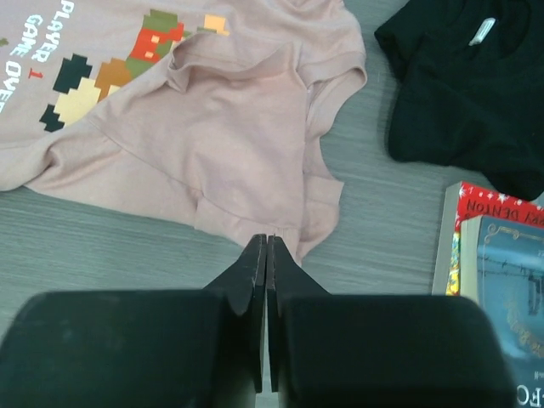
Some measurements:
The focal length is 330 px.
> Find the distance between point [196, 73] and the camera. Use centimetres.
It's about 32.9 centimetres away.
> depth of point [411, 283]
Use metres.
Around 0.314 metres.
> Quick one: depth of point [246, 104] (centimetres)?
It's roughly 32.7 centimetres from the lens.
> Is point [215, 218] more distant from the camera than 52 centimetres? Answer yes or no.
no
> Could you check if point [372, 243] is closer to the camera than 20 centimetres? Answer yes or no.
no
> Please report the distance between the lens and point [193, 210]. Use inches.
11.6 inches or so.
